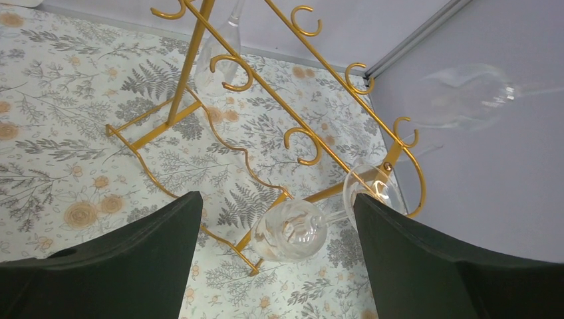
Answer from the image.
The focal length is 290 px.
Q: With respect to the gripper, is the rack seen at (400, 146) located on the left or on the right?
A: right
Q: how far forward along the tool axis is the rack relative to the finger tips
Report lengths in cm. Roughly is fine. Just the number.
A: 12
